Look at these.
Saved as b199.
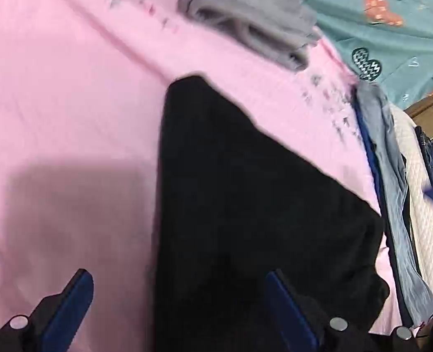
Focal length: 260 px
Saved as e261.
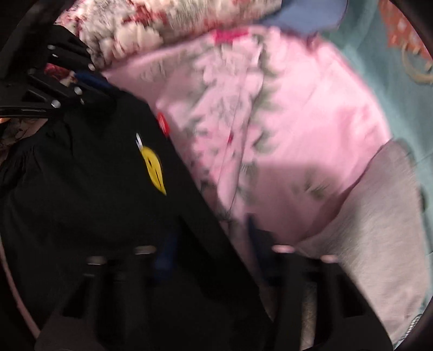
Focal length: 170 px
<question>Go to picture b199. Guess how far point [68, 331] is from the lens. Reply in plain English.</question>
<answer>From where the picture was taken, point [68, 331] is about 2.6 in away.</answer>
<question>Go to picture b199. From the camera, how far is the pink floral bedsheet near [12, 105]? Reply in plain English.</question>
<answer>The camera sees the pink floral bedsheet near [12, 105] at a depth of 5.3 in.</answer>
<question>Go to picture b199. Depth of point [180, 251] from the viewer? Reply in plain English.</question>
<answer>The scene depth at point [180, 251] is 6.0 in.</answer>
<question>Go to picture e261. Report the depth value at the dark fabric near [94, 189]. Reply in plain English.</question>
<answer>From where the picture was taken, the dark fabric near [94, 189] is about 5.5 in away.</answer>
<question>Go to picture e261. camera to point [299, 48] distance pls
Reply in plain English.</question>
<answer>The depth of point [299, 48] is 6.9 in.</answer>
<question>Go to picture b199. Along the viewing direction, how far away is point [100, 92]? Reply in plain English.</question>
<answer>Point [100, 92] lies at roughly 7.3 in from the camera.</answer>
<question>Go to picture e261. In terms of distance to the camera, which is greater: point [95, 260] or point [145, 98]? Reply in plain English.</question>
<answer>As for point [95, 260] and point [145, 98], the farther away is point [145, 98].</answer>
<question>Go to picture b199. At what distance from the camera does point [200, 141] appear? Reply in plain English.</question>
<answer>By my estimate, point [200, 141] is 7.9 in from the camera.</answer>
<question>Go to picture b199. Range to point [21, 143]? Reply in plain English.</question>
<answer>Point [21, 143] appears at a camera distance of 5.2 in.</answer>
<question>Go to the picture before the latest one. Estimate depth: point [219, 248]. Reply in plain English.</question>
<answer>Looking through the camera, point [219, 248] is about 6.5 in away.</answer>
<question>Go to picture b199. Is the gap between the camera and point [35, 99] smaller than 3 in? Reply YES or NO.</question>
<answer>NO</answer>
